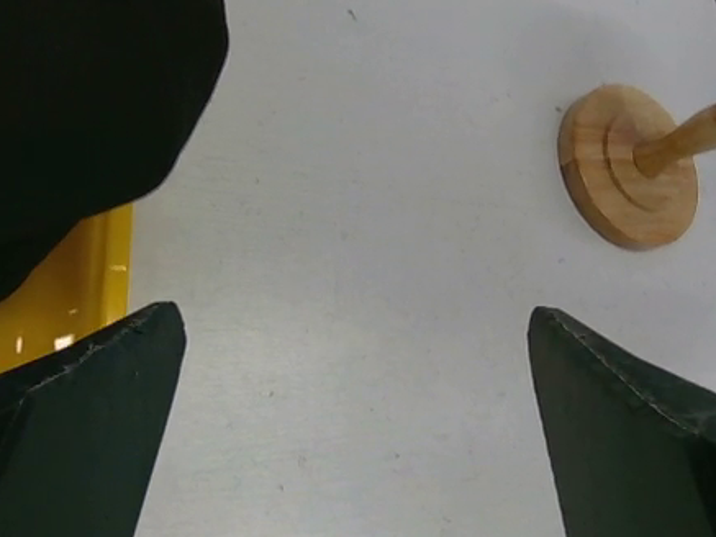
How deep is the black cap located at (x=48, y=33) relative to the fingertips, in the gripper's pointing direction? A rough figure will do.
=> Approx. 3 inches.
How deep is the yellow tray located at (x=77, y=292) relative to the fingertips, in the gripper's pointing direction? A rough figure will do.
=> Approx. 5 inches.
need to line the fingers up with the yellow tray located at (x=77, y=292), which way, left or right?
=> left
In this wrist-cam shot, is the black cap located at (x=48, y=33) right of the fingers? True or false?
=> False
